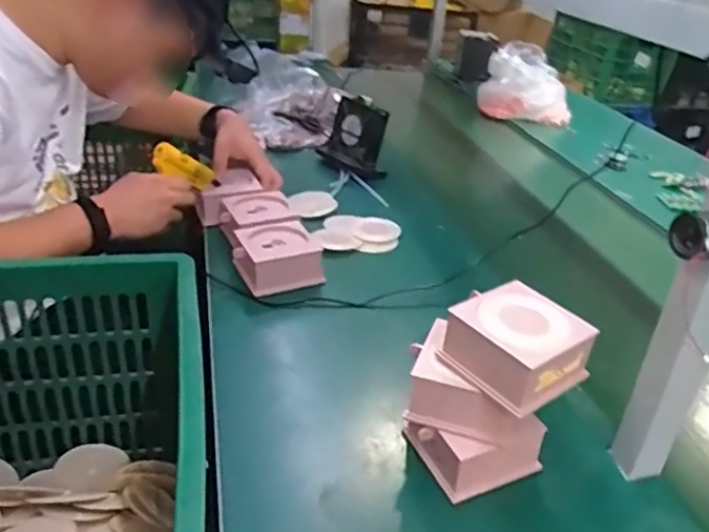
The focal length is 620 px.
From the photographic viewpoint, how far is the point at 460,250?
3.517 feet

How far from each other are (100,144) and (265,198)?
42.2cm

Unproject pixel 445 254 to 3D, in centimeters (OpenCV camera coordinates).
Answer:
(15.7, -1.9, 105.3)

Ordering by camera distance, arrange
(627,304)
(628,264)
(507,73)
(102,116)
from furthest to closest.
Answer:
1. (507,73)
2. (628,264)
3. (102,116)
4. (627,304)

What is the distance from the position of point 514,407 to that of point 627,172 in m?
1.072

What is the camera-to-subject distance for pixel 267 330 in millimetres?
857

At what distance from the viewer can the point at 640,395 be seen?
592 millimetres

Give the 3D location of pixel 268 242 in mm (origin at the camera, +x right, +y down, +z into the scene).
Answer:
(-128, -35, 937)

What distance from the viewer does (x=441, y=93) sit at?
6.551ft

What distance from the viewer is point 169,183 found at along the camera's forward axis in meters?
0.947

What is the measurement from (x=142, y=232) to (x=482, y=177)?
1.144 meters

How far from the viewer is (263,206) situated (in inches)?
40.04

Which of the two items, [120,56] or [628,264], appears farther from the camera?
[628,264]

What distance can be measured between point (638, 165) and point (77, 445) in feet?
4.279

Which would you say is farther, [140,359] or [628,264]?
[628,264]

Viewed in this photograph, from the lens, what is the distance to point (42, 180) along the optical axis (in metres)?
0.908

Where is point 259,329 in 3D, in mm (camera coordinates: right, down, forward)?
(-127, 86, 853)

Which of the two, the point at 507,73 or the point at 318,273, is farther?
the point at 507,73

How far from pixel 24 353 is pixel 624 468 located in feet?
2.199

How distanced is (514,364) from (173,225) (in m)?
0.611

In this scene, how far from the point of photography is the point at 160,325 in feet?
2.447

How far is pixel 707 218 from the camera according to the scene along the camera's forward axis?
0.486 meters

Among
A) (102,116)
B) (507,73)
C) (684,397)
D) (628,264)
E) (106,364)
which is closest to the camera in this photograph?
(684,397)
